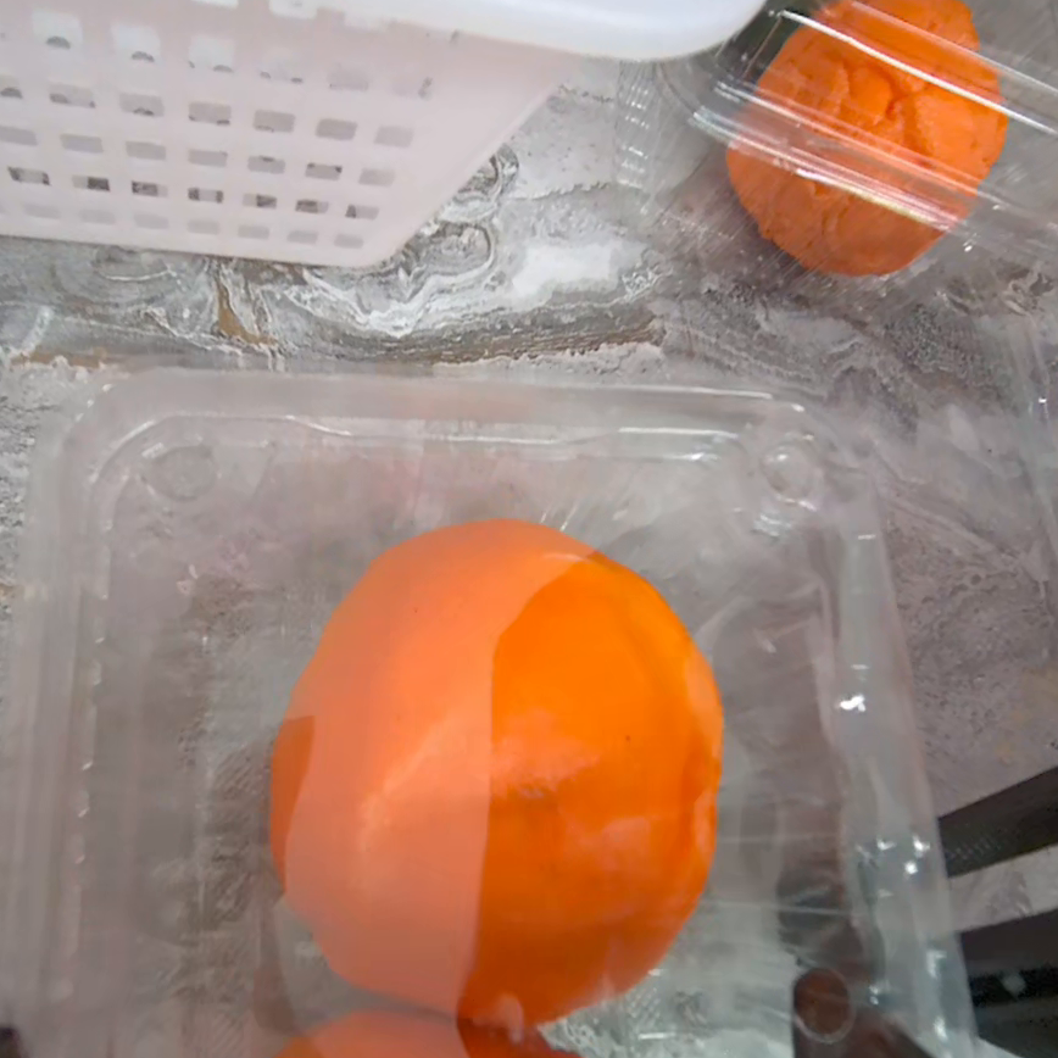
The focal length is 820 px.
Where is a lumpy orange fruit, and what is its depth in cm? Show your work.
Pixel: (900, 98)
Edge pixels: (775, 60), (967, 188)
Apparent size = sqrt((967 - 775)**2 + (188 - 60)**2) = 231 px
True size ~ 5.7 cm
Depth = focal length * true size / apparent size = 820 * 5.7 / 231 = 20.2 cm
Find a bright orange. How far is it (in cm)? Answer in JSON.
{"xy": [485, 855], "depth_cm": 11.2}
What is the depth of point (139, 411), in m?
0.185
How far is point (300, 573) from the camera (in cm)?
18.5
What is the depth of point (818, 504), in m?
0.230
